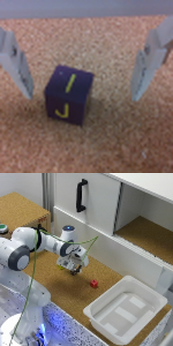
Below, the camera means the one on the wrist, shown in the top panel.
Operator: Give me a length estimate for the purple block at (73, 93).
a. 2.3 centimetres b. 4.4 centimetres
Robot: b
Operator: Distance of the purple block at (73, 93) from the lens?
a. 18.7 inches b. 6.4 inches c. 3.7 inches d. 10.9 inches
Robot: b
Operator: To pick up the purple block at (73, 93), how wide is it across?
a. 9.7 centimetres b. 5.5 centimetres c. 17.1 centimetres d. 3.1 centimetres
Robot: d
